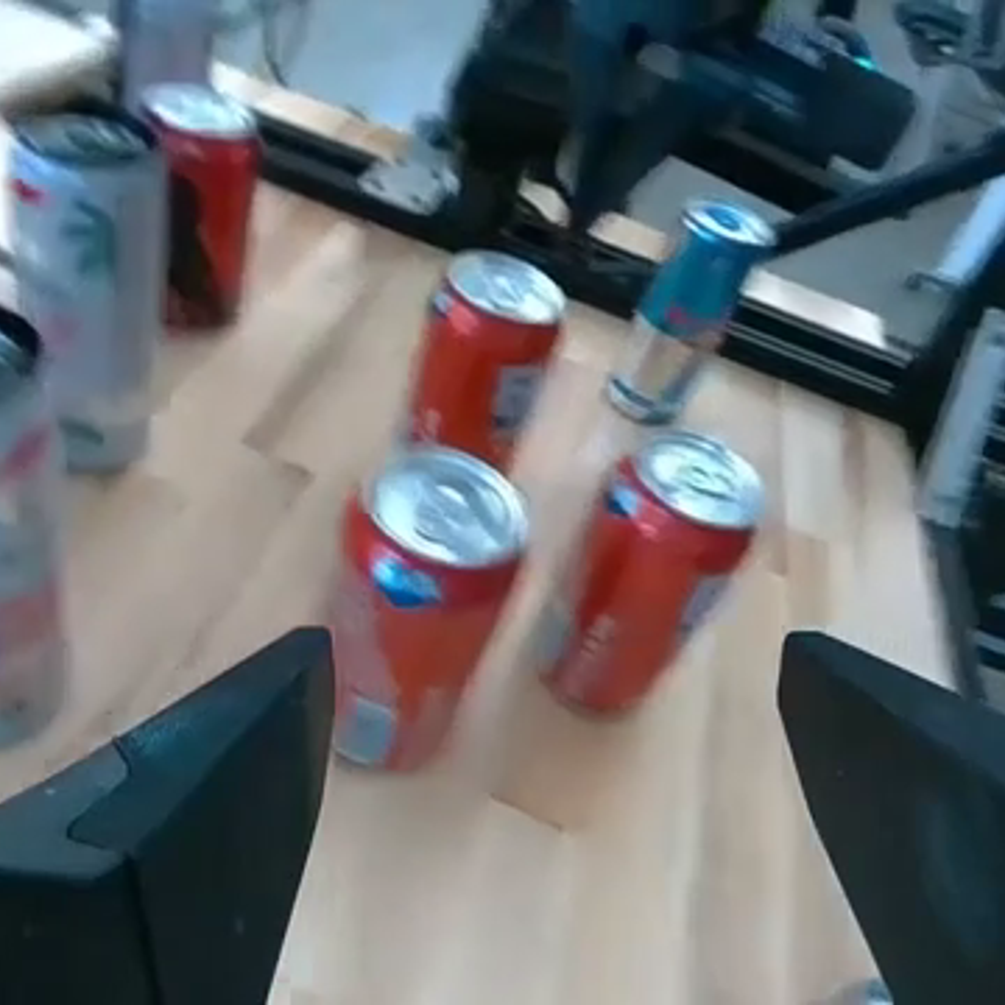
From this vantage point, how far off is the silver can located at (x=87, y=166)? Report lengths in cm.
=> 33 cm
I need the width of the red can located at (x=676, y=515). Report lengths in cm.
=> 6 cm
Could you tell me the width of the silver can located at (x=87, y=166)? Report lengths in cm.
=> 5 cm
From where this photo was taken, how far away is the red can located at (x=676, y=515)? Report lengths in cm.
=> 34 cm
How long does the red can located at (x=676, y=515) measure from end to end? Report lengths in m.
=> 0.13 m
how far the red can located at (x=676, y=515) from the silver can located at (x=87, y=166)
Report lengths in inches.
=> 10 in
